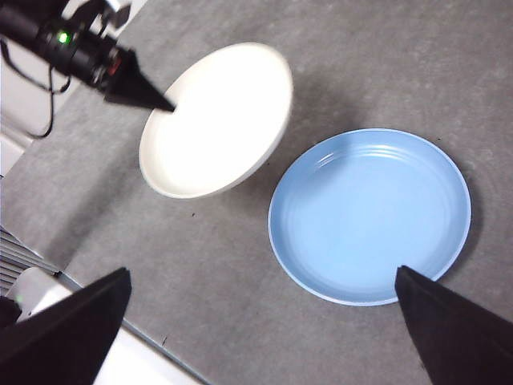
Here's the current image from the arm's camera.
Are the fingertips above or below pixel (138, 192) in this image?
Below
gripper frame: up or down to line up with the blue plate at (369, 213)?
down
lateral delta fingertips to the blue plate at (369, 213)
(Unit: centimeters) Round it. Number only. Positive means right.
11
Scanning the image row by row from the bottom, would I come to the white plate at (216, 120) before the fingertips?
No
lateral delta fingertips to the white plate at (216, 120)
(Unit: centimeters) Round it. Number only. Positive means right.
-5
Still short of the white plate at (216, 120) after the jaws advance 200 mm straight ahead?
Yes
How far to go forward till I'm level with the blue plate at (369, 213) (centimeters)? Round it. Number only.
25
